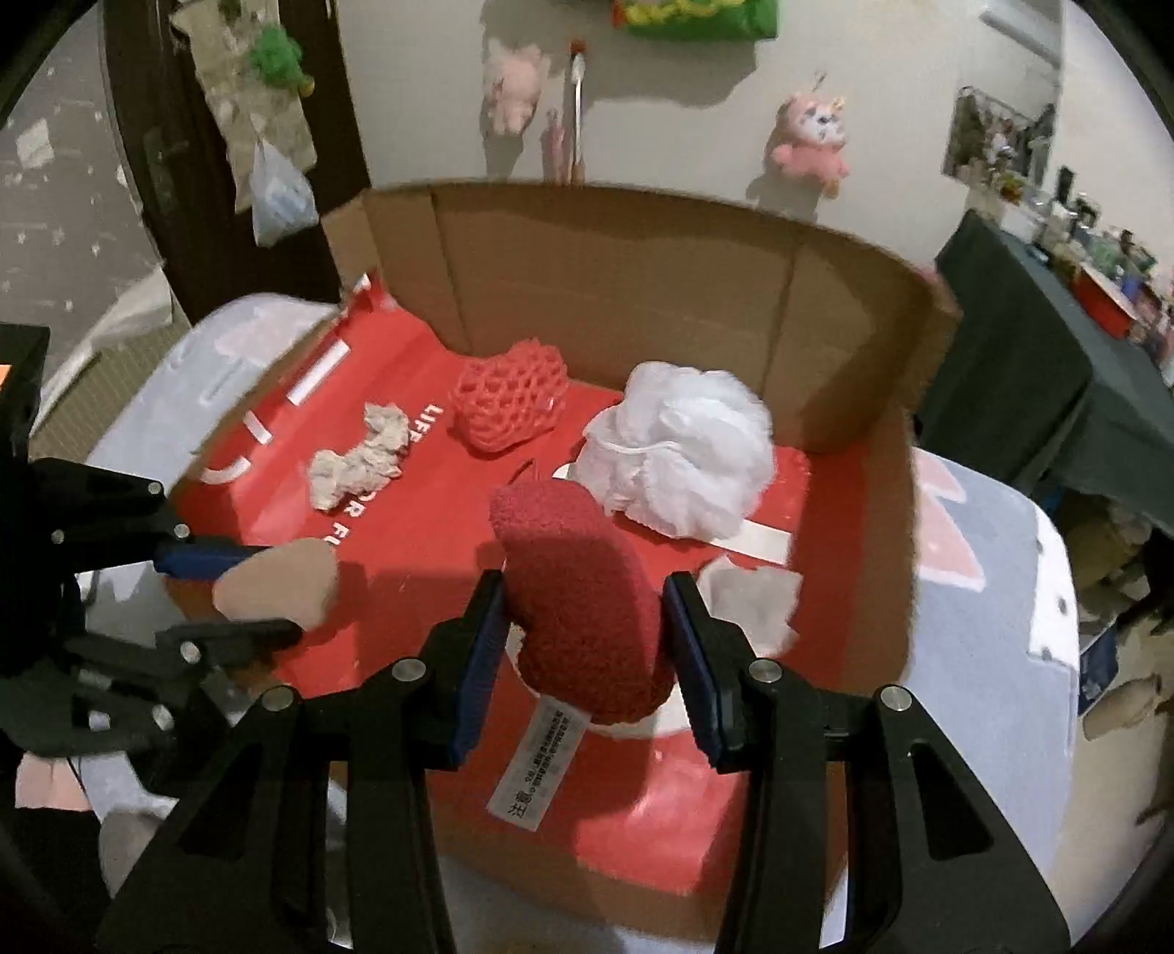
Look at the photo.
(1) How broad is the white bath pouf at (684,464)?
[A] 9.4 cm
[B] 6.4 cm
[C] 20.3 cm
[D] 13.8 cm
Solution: A
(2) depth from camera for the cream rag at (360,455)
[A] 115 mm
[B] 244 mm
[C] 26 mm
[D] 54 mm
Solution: B
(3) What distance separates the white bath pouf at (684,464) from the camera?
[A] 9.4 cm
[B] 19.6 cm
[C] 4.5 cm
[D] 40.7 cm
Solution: B
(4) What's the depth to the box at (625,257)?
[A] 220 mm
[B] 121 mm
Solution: A
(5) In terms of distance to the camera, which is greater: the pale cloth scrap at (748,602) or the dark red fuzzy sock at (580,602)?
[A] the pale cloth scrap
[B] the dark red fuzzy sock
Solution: A
